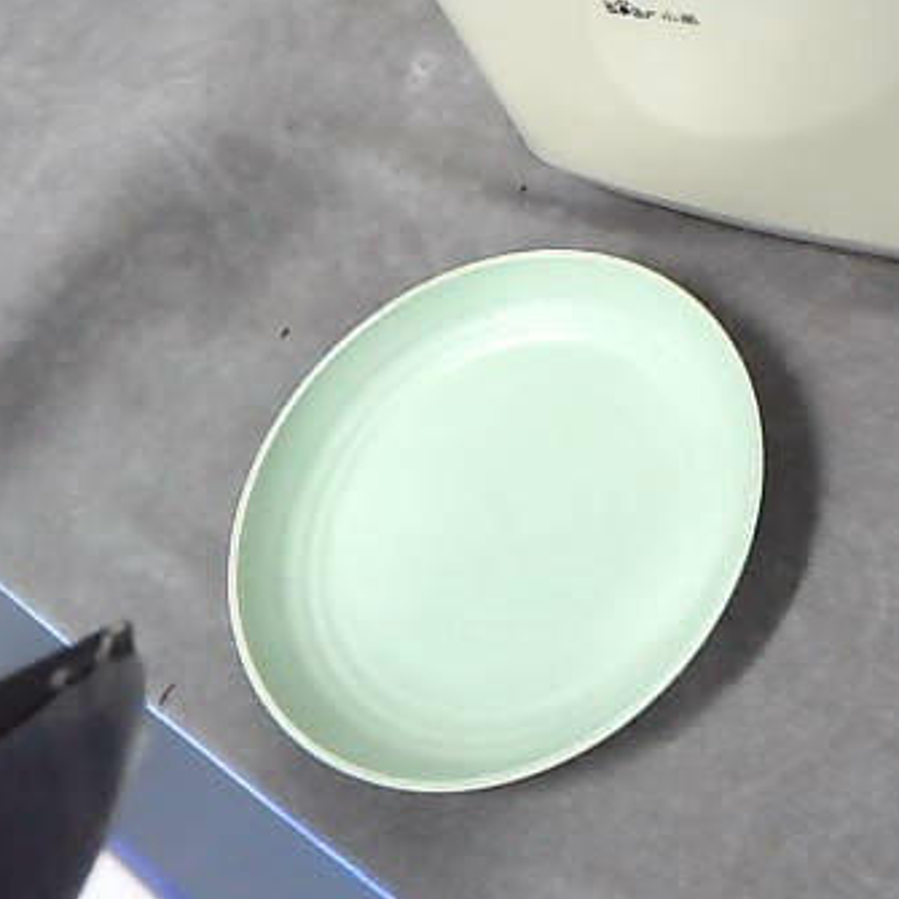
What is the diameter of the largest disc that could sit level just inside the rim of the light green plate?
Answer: roughly 0.186 m
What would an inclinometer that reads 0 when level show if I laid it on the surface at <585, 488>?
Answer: roughly 3°
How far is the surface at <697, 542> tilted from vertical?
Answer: roughly 65°
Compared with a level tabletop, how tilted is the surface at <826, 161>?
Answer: roughly 89°
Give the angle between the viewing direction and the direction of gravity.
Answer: roughly 39°
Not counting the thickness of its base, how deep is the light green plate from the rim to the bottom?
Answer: roughly 0.019 m
